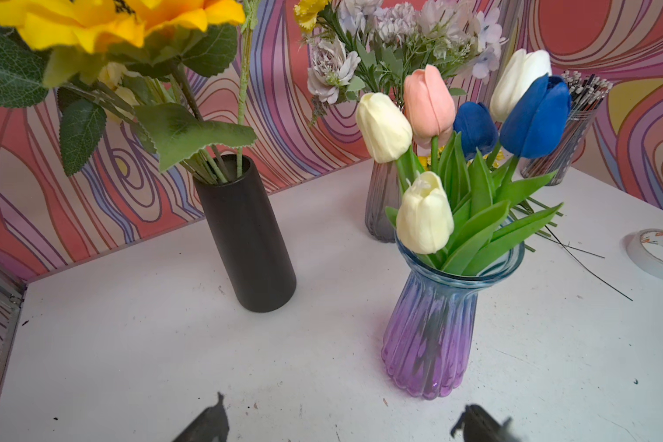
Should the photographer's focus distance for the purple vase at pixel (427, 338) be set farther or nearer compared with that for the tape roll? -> nearer
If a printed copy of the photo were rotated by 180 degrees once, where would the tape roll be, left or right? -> left
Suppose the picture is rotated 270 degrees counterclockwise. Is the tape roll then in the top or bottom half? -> bottom
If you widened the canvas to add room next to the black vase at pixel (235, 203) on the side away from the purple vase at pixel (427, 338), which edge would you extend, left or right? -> left
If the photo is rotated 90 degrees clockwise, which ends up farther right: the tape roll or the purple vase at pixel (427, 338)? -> the tape roll
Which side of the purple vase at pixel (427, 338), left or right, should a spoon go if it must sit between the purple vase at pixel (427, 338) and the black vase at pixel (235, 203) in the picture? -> left
